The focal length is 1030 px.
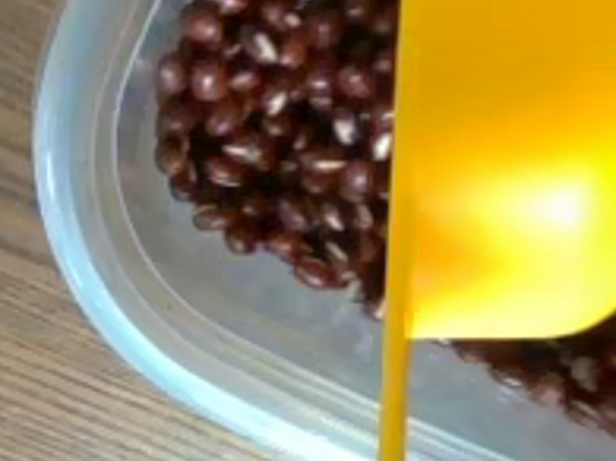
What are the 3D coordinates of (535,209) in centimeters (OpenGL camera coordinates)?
(2.3, 0.2, -10.3)

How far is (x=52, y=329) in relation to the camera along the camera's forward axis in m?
0.22

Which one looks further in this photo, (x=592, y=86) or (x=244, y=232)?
(x=244, y=232)

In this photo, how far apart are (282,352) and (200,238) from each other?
21mm

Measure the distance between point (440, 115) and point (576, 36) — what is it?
1.7 cm

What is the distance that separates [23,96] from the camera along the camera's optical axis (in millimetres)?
205

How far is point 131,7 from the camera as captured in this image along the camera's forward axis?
13.3 centimetres

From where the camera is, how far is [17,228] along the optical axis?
211 millimetres

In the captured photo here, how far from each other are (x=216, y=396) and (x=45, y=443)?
90 mm

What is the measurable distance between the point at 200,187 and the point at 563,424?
2.99 inches

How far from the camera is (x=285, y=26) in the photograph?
16.0cm

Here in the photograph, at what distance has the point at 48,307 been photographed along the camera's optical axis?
21.6cm

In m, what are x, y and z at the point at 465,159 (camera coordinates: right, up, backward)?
(0.016, 0.007, -0.102)

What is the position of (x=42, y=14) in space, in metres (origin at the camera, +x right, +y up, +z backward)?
(-0.050, 0.042, -0.201)

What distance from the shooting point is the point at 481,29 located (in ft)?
0.34

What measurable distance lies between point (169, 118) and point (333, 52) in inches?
1.08

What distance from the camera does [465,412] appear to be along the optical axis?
0.581 feet

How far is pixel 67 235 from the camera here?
138 mm
